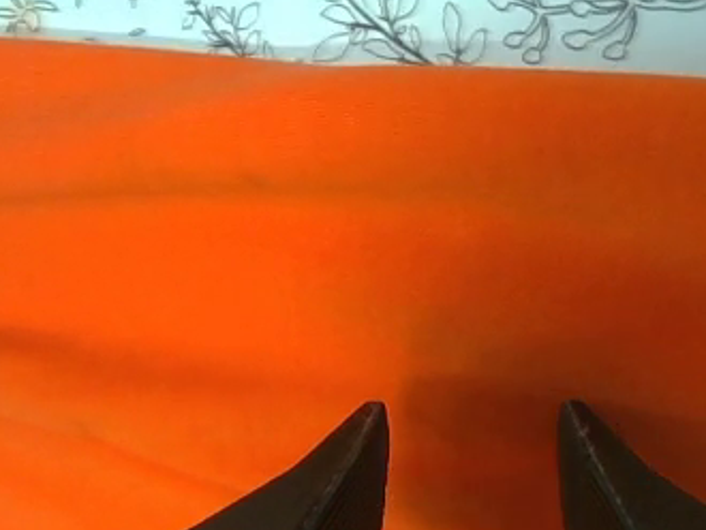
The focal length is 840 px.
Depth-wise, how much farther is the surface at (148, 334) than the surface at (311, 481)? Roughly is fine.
The surface at (148, 334) is 3 in farther back.

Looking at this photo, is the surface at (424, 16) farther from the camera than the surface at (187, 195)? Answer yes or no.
No

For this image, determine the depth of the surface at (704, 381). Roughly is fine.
I'd estimate 5 in.

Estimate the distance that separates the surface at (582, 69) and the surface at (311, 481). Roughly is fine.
3 in or so.

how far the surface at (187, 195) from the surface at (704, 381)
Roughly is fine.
Just about 4 in.

